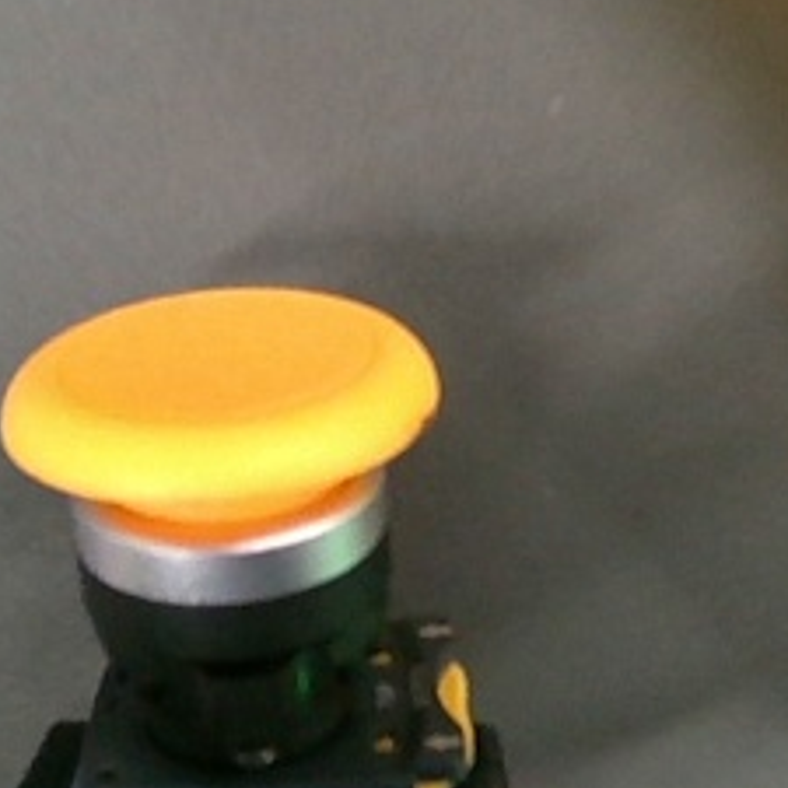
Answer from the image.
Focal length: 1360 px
How much is the width of the orange-capped button near <208, 408>?
0.039 meters
